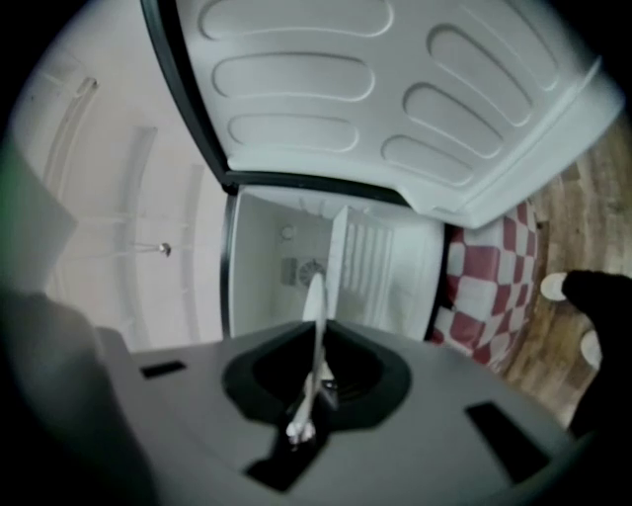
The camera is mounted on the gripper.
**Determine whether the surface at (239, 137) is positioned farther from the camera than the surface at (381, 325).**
no

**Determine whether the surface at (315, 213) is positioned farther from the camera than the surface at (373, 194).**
yes

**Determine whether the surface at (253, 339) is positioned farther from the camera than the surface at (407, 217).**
no

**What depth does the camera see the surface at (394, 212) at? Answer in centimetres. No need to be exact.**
roughly 28 cm

